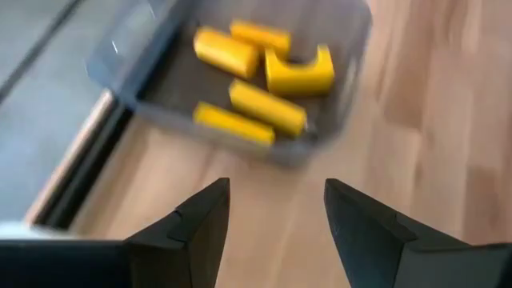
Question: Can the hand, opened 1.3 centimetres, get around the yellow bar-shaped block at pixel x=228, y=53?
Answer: Nope.

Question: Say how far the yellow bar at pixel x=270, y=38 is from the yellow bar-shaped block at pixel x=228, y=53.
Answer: Approx. 4.4 centimetres.

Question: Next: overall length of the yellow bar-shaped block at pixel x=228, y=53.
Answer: Approx. 7.0 centimetres.

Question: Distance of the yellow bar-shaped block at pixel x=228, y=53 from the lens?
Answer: Approx. 25.4 centimetres.

